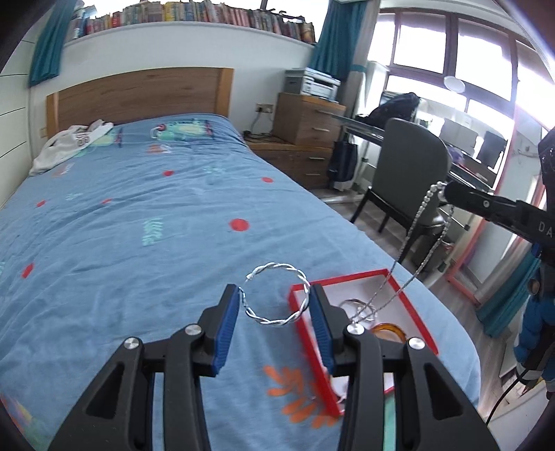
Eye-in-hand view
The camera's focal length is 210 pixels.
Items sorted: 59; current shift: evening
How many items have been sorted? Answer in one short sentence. 59 items have been sorted.
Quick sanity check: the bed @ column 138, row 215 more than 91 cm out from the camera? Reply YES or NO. NO.
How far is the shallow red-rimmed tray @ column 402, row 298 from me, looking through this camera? 32.7 cm.
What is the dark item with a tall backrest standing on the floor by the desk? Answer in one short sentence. It is a chair.
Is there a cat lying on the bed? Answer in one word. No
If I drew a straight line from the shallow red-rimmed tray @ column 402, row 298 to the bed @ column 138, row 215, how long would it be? 60.4 cm.
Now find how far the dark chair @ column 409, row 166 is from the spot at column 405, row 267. 73.8 cm.
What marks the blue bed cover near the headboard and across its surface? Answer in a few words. Scattered red spots and patterned patches
